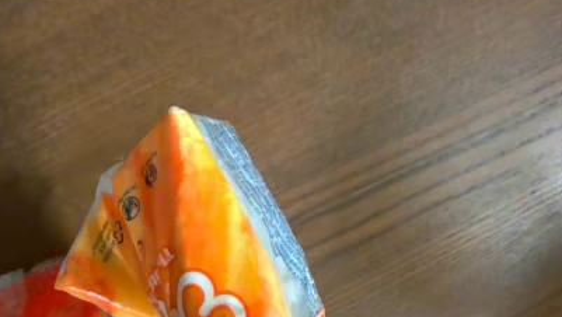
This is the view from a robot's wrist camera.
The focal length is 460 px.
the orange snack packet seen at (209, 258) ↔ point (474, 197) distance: 7 in
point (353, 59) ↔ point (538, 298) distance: 6 in
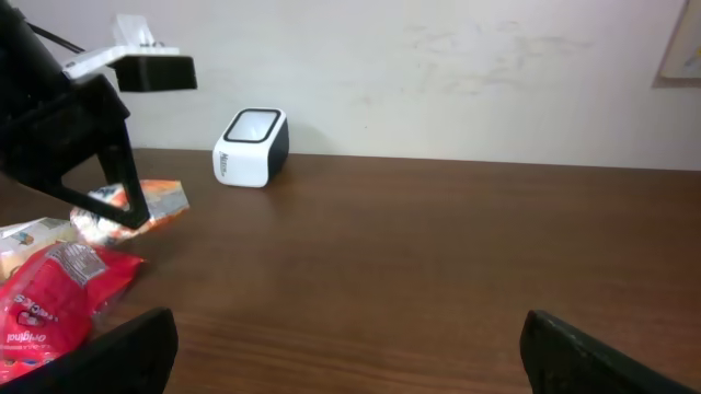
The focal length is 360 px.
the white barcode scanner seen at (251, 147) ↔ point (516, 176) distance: 16 in
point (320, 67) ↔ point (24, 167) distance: 18 in
